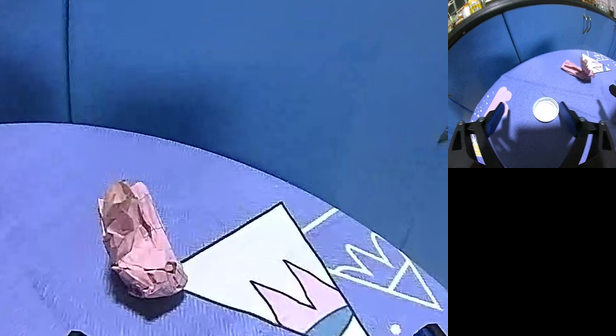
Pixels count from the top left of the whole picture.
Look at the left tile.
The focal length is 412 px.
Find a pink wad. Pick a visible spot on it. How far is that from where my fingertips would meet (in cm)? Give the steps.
Where the fingertips would meet: pixel (257, 330), depth ≈ 12.9 cm
Pink wad: pixel (142, 249), depth ≈ 16.8 cm
Ahead = object depth - fingertip depth = 16.8 - 12.9 = 3.9 cm
Right of the fingertips ≈ -4.8 cm
Down from the fingertips ≈ -2.3 cm
Total distance = √(ahead² + right² + down²) = √(3.9² + (-4.8)² + (-2.3)²) = 6.6 cm
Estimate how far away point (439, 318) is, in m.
0.210
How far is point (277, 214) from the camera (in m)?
0.241
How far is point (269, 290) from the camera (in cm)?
20.1
